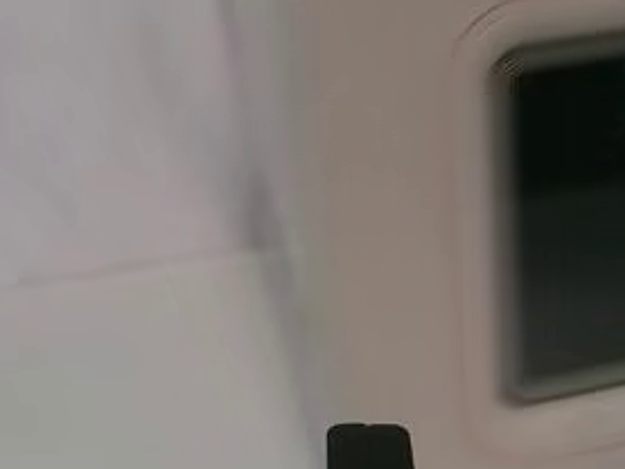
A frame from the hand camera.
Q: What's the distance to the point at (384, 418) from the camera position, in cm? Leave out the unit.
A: 29.2
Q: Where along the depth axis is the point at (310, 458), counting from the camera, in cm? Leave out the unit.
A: 40.8
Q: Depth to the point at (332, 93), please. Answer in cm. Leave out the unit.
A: 24.2
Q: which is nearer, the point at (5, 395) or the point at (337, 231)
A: point at (337, 231)
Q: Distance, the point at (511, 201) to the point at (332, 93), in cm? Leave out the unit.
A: 6.8
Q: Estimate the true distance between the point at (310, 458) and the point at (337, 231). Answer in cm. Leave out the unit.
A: 17.8
